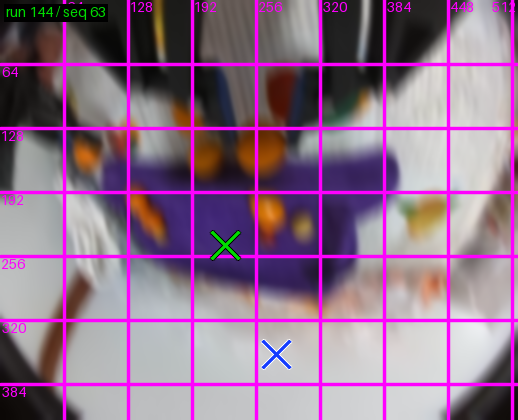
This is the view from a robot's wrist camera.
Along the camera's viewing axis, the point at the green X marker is 28.8 centimetres out.
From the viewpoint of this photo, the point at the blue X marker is 29.2 centimetres away.
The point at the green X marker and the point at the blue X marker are 24.8 centimetres apart.
